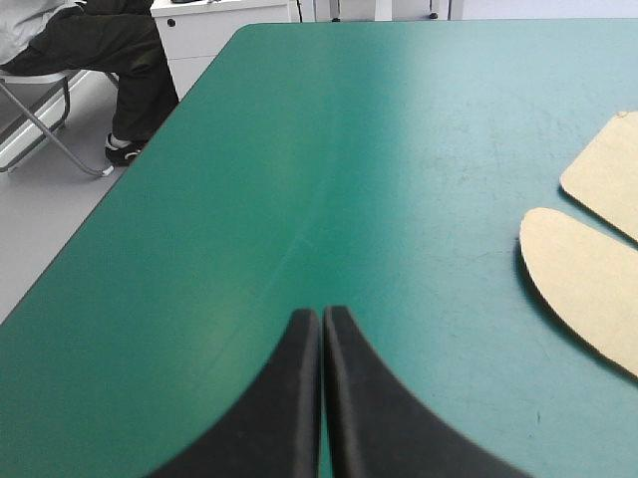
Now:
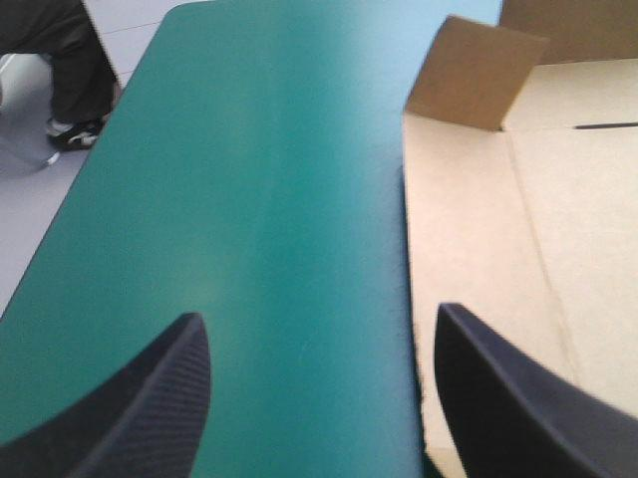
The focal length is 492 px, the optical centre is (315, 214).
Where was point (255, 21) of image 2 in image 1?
[321, 42]
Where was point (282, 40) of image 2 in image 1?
[346, 60]
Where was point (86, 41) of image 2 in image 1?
[154, 65]
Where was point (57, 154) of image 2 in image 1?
[112, 167]
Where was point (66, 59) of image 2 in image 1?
[133, 80]
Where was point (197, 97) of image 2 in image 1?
[258, 102]
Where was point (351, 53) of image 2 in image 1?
[413, 75]
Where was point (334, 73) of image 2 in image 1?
[395, 91]
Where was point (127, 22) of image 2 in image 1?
[195, 50]
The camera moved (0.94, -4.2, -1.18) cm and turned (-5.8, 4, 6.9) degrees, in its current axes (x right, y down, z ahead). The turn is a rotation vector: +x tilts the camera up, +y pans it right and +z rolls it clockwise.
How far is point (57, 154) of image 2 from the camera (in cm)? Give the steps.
Same point in image 1: (112, 167)
Lens distortion: small
Without the rotation = (112, 167) rotated by (5.8, -4, -6.9) degrees = (60, 142)
Shift in y = 142 − 154 = -12 px
Pixels from centre = 142 − 214 = -72 px
Depth = (focal length × move down − pixels from centre × move ahead) / shift = (492 × (-4.2) − (-72) × (-1.18)) / (-12) = (-2066.4 − 84.96) / (-12) = -2151.36 / (-12) = 179.3 cm
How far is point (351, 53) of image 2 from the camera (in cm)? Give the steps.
Same point in image 1: (413, 75)
Lens distortion: small
Without the rotation = (413, 75) rotated by (5.8, -4, -6.9) degrees = (360, 12)
Shift in y = 12 − 53 = -41 px
Pixels from centre = 12 − 214 = -202 px
Depth = (focal length × move down − pixels from centre × move ahead) / shift = (492 × (-4.2) − (-202) × (-1.18)) / (-41) = (-2066.4 − 238.36) / (-41) = -2304.76 / (-41) = 56.2 cm
